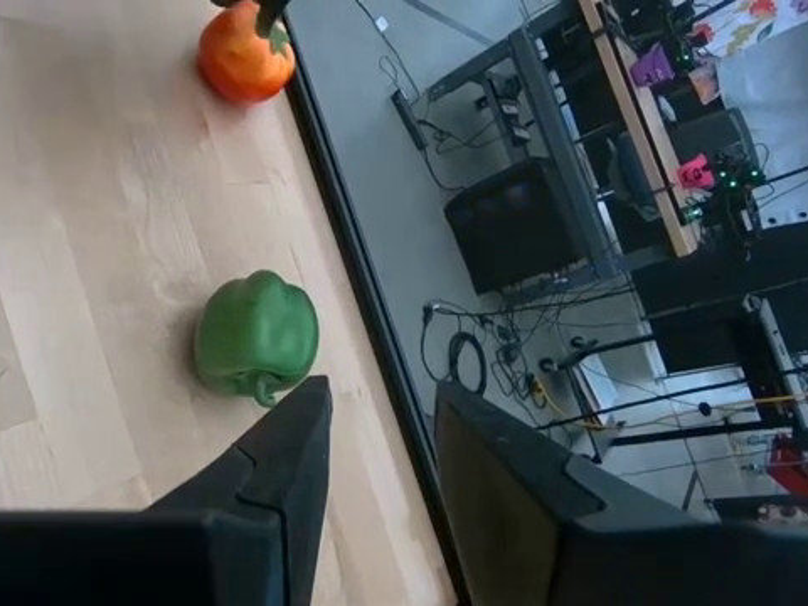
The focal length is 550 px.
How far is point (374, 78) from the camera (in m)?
2.439
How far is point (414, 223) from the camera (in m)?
2.314
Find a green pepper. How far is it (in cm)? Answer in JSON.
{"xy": [256, 335], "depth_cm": 33.8}
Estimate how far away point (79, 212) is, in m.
0.346
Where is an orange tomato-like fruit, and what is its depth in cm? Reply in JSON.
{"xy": [244, 59], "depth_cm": 43.6}
